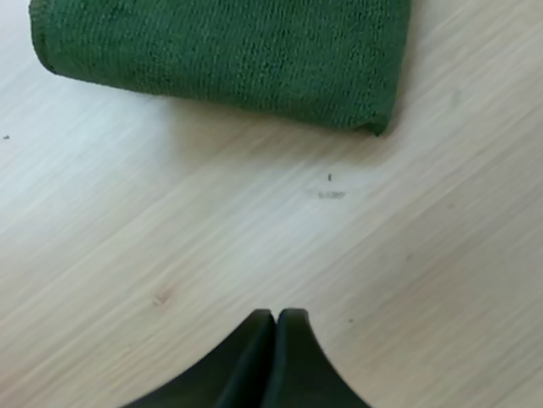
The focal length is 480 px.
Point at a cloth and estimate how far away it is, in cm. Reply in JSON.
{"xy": [270, 7], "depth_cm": 20.7}
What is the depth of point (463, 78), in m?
0.218
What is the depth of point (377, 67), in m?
0.207
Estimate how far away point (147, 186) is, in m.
0.233
